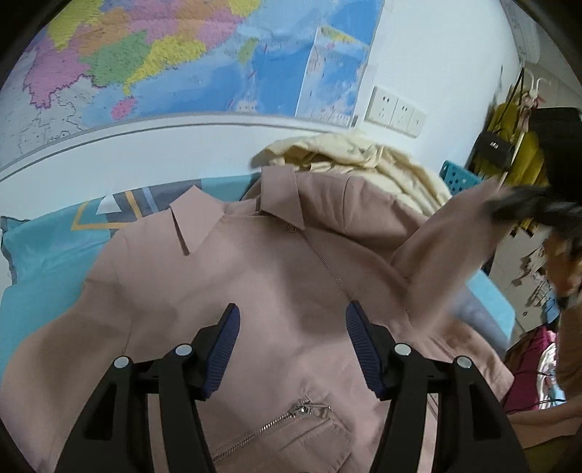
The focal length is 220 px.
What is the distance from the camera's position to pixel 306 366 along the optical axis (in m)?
0.19

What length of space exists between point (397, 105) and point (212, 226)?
0.52 metres

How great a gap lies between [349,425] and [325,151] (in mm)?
382

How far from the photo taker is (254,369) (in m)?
0.18

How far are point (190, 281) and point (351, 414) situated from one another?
8.19 inches

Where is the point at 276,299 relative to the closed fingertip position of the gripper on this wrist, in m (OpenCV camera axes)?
(-0.016, 0.017, 0.103)

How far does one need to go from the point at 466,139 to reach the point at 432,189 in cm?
76.8

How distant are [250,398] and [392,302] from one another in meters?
0.21

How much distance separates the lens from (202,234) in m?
0.27

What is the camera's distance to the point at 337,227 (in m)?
0.33

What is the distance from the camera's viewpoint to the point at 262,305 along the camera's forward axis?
0.732ft

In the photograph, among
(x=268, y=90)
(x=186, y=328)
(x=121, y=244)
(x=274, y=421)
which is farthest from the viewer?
(x=268, y=90)

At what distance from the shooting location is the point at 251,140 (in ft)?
1.13

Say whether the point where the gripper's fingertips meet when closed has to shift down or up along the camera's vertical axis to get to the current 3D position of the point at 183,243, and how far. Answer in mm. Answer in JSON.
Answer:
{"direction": "up", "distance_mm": 44}

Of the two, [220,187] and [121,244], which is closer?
[121,244]

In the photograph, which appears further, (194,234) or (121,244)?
(194,234)

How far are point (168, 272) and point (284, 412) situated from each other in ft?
0.59

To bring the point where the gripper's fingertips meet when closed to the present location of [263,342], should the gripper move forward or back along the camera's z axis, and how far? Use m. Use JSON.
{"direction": "forward", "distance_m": 0.066}

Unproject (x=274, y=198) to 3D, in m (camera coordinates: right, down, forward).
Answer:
(-0.028, -0.080, 0.334)

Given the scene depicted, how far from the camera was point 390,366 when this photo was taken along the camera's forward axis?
0.228ft

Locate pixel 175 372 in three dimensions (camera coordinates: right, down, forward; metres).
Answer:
(-0.040, 0.042, 0.061)

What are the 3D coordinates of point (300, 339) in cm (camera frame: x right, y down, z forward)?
(0.8, 8.8, 21.1)

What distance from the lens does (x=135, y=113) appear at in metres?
0.21

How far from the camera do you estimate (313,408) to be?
0.16 metres

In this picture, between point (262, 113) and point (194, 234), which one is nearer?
point (194, 234)

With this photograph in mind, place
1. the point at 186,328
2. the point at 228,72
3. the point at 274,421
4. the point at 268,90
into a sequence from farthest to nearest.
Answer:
the point at 268,90 → the point at 228,72 → the point at 186,328 → the point at 274,421

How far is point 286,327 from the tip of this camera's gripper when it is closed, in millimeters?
94
